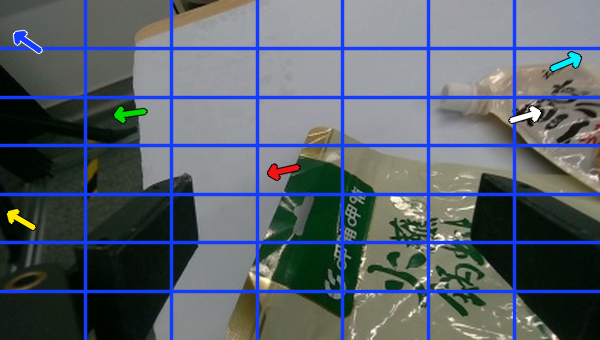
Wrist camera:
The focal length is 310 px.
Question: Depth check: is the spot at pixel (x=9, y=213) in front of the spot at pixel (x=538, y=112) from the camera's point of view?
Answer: No

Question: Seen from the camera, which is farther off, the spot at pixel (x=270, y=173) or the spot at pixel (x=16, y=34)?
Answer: The spot at pixel (x=16, y=34)

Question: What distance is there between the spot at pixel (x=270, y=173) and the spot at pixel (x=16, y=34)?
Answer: Around 138.1 cm

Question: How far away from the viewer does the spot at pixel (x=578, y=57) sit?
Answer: Around 22.0 cm

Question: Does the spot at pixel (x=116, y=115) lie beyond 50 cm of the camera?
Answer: Yes

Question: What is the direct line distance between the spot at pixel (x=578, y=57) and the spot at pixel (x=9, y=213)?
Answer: Around 134.2 cm

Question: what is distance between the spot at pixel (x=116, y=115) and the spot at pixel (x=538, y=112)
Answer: Around 146.9 cm

